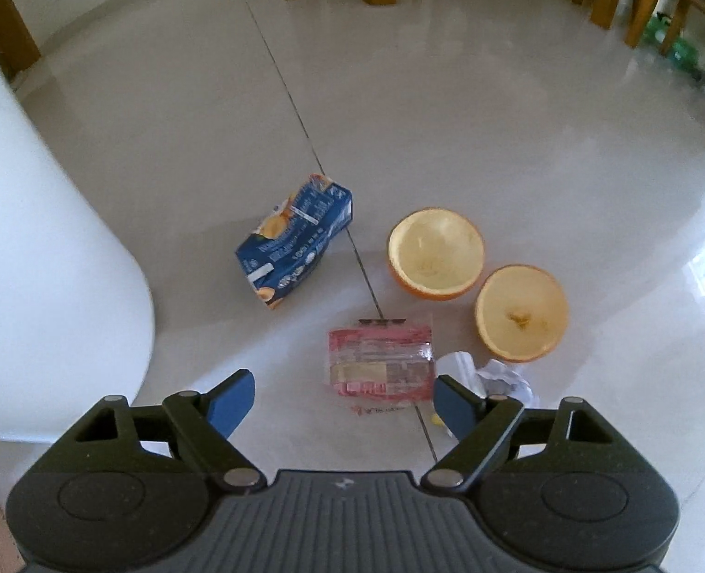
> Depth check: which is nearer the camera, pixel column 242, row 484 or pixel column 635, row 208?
Pixel column 242, row 484 is nearer.
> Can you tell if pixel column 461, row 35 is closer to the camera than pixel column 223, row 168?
No.
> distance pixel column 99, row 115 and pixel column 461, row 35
About 0.638 m apart.
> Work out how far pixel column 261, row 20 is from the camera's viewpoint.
Its depth is about 0.493 m.
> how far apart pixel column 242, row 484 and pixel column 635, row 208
About 0.507 m apart.
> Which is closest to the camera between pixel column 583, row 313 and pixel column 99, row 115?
Pixel column 583, row 313 is closer to the camera.
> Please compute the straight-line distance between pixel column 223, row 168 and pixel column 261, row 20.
They're about 0.392 m apart.
